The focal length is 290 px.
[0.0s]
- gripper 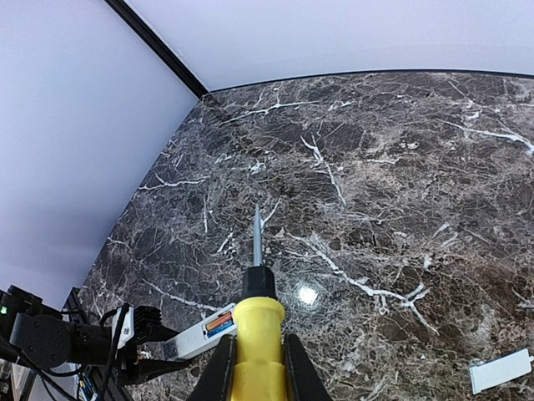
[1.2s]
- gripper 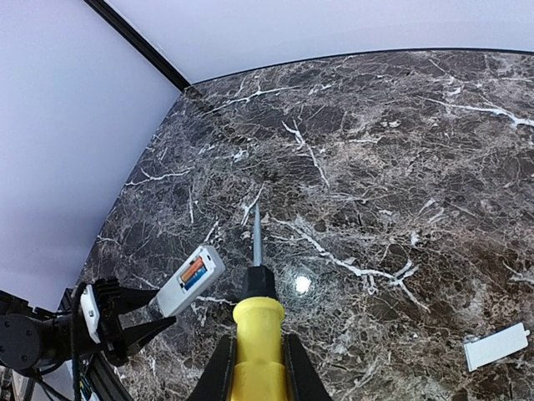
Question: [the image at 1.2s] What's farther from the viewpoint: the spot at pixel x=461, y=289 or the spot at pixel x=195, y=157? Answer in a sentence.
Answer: It would be the spot at pixel x=195, y=157.

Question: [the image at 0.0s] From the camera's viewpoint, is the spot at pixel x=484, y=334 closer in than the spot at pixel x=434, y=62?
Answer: yes

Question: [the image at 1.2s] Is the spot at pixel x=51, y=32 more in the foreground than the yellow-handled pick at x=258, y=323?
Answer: no

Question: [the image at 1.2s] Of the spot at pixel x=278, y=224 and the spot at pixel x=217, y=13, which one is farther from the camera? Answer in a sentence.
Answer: I think the spot at pixel x=217, y=13.

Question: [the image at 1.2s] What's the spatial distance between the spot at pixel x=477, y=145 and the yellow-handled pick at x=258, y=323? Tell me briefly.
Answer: Close to 33.2 cm.

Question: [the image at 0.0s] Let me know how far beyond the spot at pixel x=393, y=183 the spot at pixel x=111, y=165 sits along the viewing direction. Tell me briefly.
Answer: 38.9 cm, approximately.

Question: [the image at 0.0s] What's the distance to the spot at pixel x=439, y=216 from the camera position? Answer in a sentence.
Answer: I'd say 28.0 cm.

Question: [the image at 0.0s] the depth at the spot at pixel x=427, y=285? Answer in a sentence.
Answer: The camera is 25.2 cm from the spot at pixel x=427, y=285.

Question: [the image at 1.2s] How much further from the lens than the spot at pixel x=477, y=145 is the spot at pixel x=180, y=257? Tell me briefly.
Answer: Looks like 18.7 cm.

